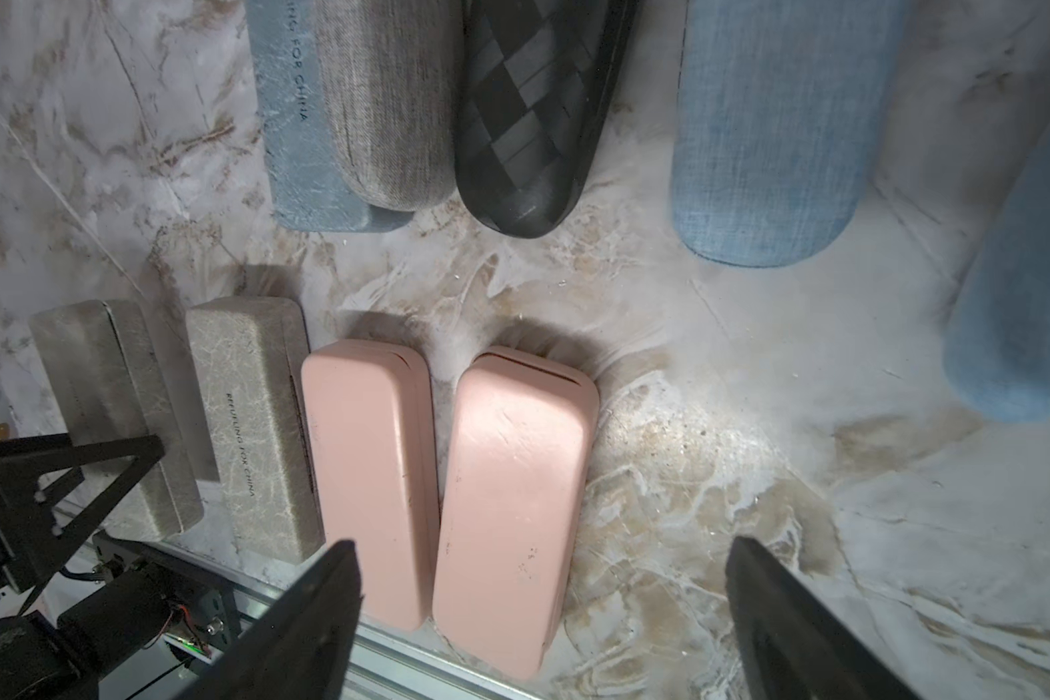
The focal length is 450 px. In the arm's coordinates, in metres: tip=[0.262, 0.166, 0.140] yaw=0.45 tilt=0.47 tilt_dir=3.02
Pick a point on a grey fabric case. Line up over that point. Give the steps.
Grey fabric case: pixel (91, 336)
Spot straight below the gripper: (656, 370)
Error right in the picture: about -0.339 m
Error up in the picture: about -0.008 m (as if seen from straight overhead; perspective puts the point's pixel above the landing spot)
Picture right, in the arm's axes = (cos(yaw), sin(yaw)) = (cos(0.45), sin(0.45)) = (0.900, 0.435)
Picture up, in the arm's axes = (-sin(yaw), cos(yaw)) = (-0.435, 0.900)
Move = error right * picture right + error up * picture up = -0.339 * (0.900, 0.435) + (-0.008) * (-0.435, 0.900) = (-0.302, -0.155) m
Target = tip + move = (0.262, 0.166) + (-0.302, -0.155) = (-0.040, 0.011) m
Length of the move = sqrt((-0.302)^2 + (-0.155)^2) = 0.339 m
Lined up to begin with (within 0.02 m)? 0.339 >= 0.02, so no
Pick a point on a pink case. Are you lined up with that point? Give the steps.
Pink case: pixel (527, 403)
Spot straight below the gripper: (656, 370)
Error right in the picture: about -0.051 m
Error up in the picture: about -0.011 m
Picture right, in the arm's axes = (cos(yaw), sin(yaw)) = (cos(0.45), sin(0.45)) = (0.900, 0.435)
Picture up, in the arm's axes = (-sin(yaw), cos(yaw)) = (-0.435, 0.900)
Move = error right * picture right + error up * picture up = -0.051 * (0.900, 0.435) + (-0.011) * (-0.435, 0.900) = (-0.041, -0.032) m
Target = tip + move = (0.262, 0.166) + (-0.041, -0.032) = (0.221, 0.134) m
Length of the move = sqrt((-0.041)^2 + (-0.032)^2) = 0.052 m
Lined up (within 0.02 m)? 0.052 >= 0.02, so no
